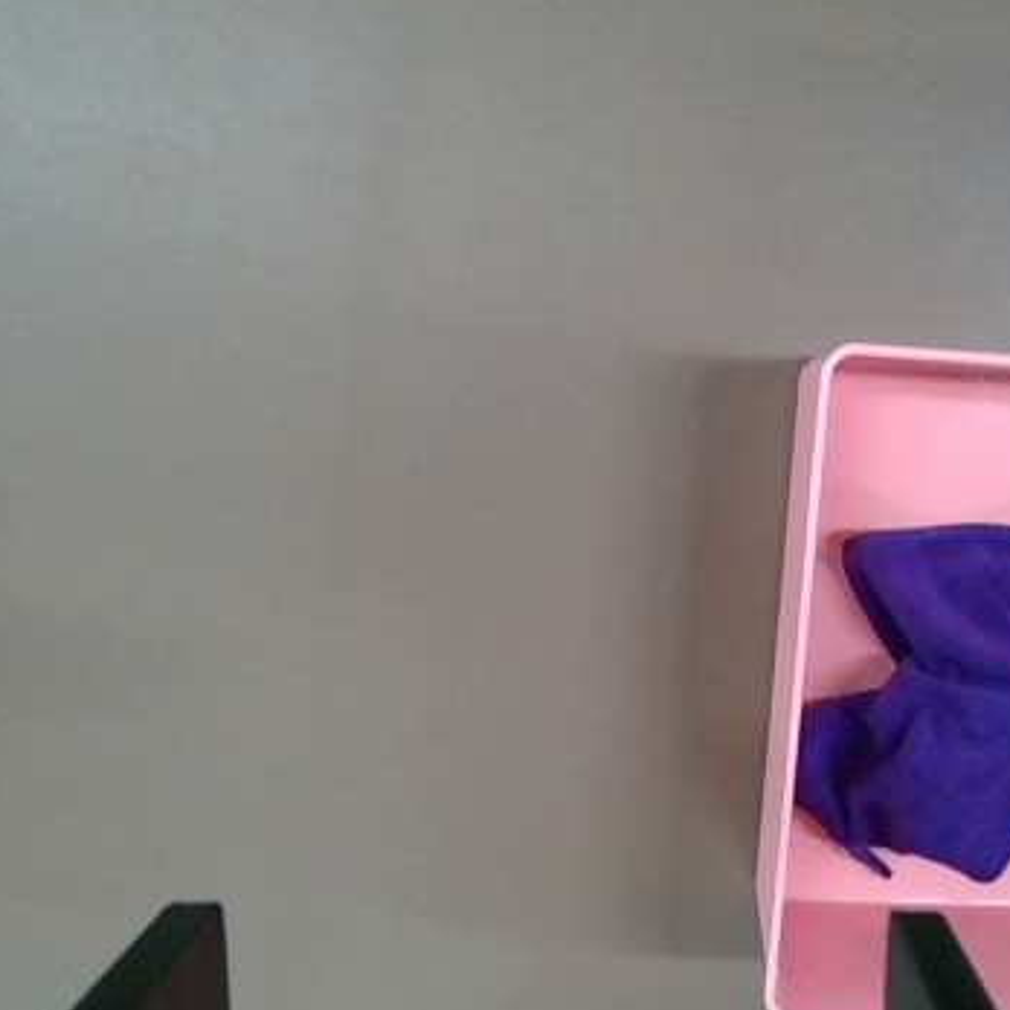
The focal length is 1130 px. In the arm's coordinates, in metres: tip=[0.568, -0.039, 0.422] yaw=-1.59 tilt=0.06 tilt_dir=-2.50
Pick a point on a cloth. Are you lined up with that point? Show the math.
Cloth: pixel (935, 767)
Where the gripper would land: (585, 511)
Gap right in the picture ~ 0.174 m
Gap up in the picture ~ -0.126 m
Picture right, in the arm's axes = (cos(yaw), sin(yaw)) = (cos(-1.59), sin(-1.59)) = (-0.019, -1.000)
Picture up, in the arm's axes = (-sin(yaw), cos(yaw)) = (1.000, -0.019)
Move = gap right * picture right + gap up * picture up = 0.174 * (-0.019, -1.000) + (-0.126) * (1.000, -0.019) = (-0.129, -0.172) m
Goal = tip + move = (0.568, -0.039) + (-0.129, -0.172) = (0.439, -0.211) m
Length of the move = sqrt((-0.129)**2 + (-0.172)**2) = 0.215 m
Lined up (within 0.02 m)? 0.215 >= 0.02, so no
